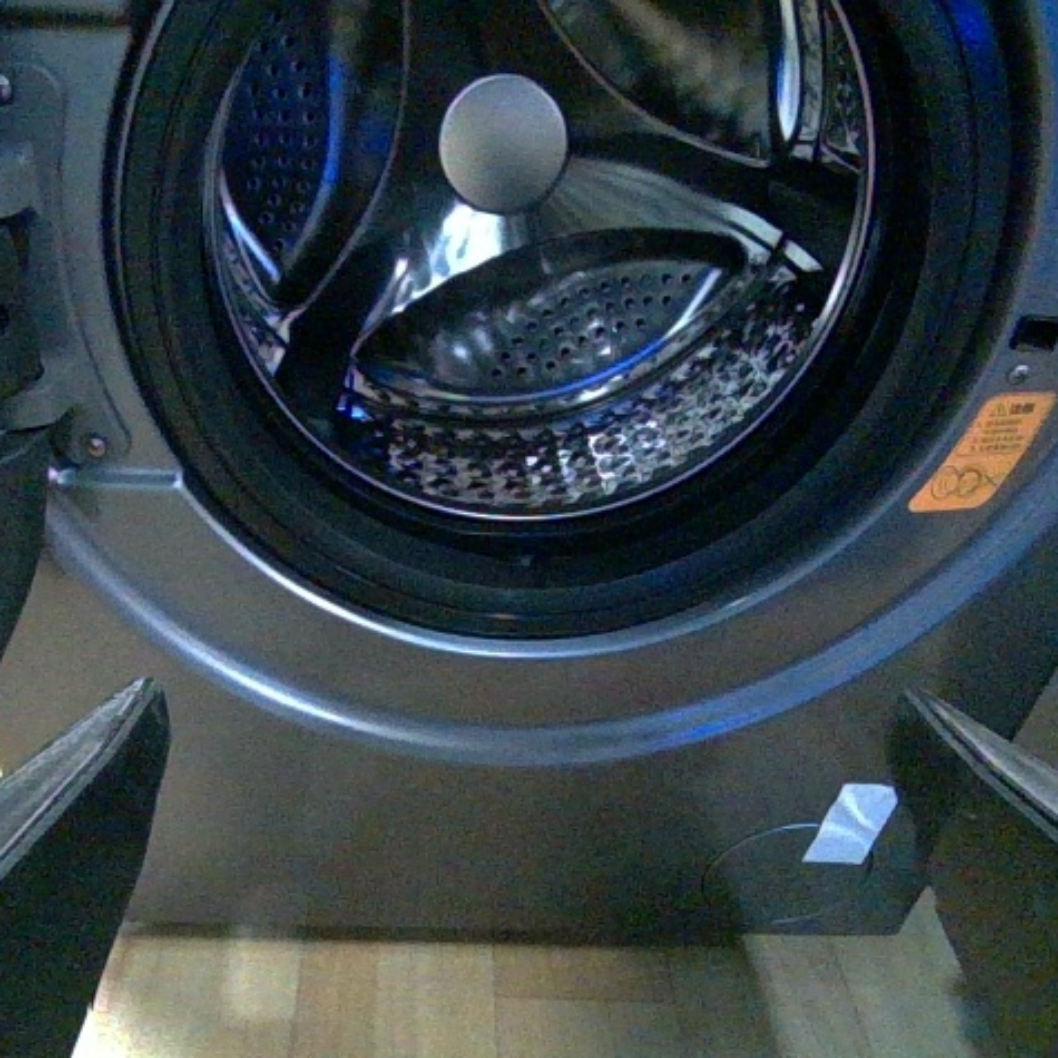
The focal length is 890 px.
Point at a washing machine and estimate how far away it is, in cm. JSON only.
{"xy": [261, 388], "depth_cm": 46.3}
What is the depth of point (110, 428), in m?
0.406
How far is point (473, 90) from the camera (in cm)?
73.7
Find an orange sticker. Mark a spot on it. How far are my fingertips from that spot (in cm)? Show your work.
Where the fingertips would meet: pixel (526, 708), depth ~ 10.2 cm
Orange sticker: pixel (1007, 424), depth ~ 39.7 cm
Forward = object depth - fingertip depth = 39.7 - 10.2 = 29.5 cm
Right of the fingertips ~ 24.7 cm
Down from the fingertips ~ -7.4 cm
Distance = sqrt(forward**2 + right**2 + down**2) = sqrt(29.5**2 + 24.7**2 + (-7.4)**2) = 39.2 cm
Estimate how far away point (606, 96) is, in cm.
74.2
